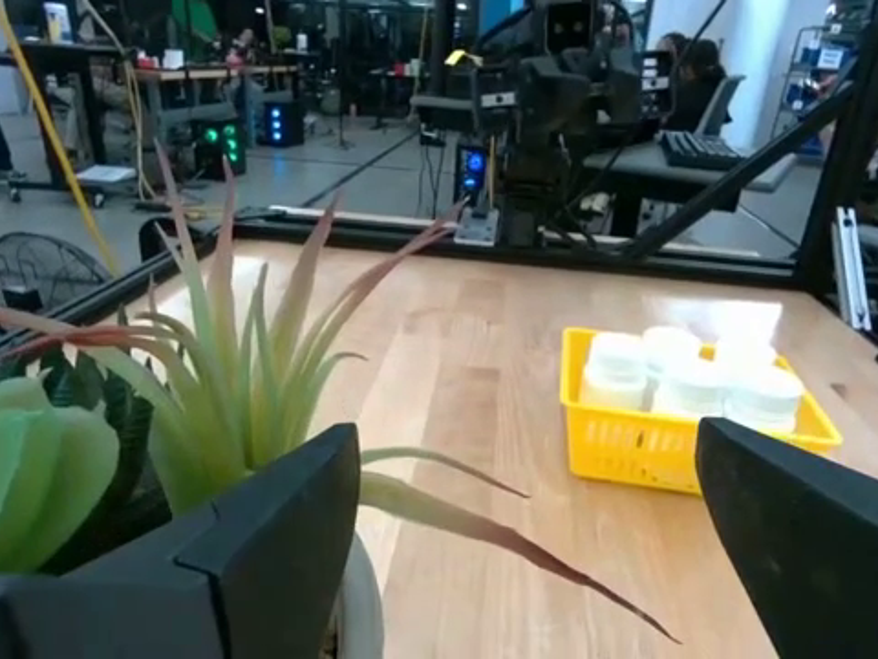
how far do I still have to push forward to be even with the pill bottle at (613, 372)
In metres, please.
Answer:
Roughly 0.234 m.
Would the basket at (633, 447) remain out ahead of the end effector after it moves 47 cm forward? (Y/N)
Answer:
N.
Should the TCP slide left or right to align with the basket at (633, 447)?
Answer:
Right.
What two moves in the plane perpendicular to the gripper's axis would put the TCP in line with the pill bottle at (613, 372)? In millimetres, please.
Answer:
Right by 76 mm, down by 88 mm.
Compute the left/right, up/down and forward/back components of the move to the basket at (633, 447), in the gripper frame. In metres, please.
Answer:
Right by 0.084 m, down by 0.122 m, forward by 0.204 m.
